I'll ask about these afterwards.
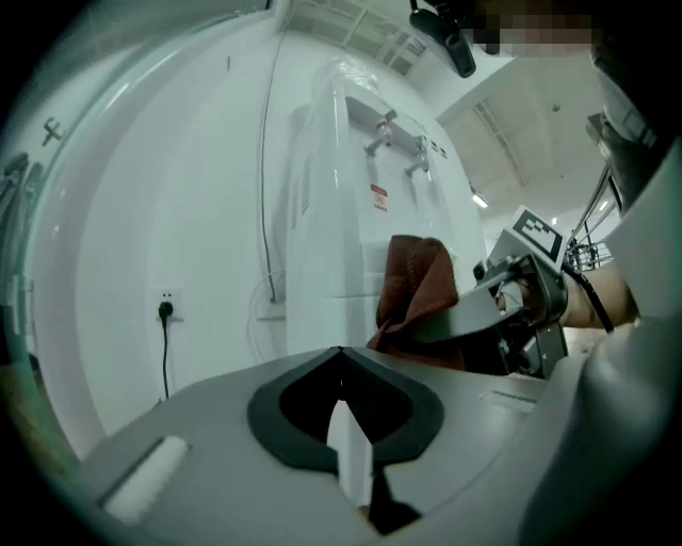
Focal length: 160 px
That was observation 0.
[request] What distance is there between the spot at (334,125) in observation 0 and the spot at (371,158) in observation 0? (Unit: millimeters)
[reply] 86 mm
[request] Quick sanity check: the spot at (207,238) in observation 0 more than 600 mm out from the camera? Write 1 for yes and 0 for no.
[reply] 0
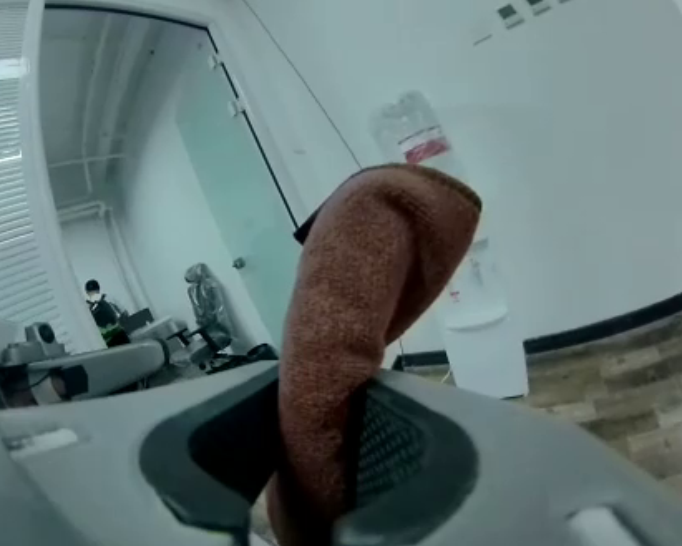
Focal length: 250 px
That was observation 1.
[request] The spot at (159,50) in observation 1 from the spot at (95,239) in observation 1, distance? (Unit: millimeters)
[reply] 3093 mm
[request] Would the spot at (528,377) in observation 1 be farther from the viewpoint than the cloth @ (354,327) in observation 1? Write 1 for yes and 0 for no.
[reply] 1
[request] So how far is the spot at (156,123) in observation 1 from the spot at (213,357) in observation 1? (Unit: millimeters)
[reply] 2412 mm
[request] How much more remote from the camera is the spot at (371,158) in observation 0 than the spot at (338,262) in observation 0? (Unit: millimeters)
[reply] 91 mm
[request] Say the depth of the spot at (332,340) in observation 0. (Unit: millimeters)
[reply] 158 mm
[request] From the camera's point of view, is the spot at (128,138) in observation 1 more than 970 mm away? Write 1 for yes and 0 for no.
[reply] 1
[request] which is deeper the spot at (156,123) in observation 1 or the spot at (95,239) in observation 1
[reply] The spot at (95,239) in observation 1
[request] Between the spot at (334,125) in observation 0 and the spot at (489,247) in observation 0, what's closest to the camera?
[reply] The spot at (334,125) in observation 0
